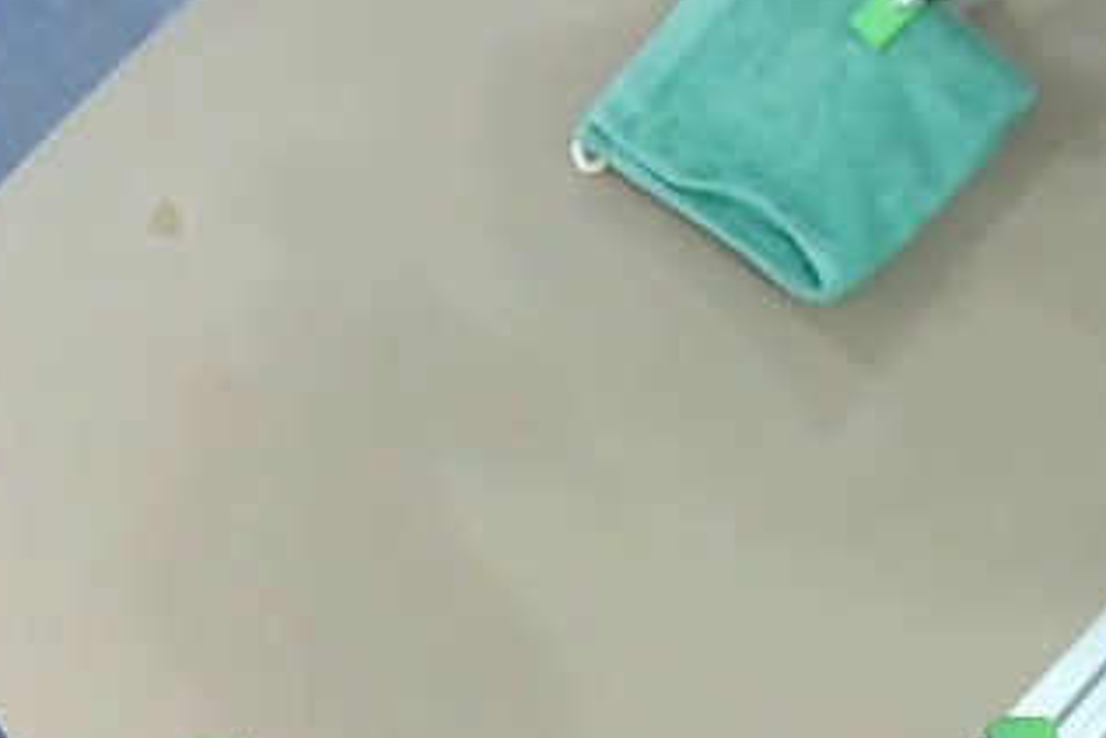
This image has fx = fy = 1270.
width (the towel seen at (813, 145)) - 17.1 cm
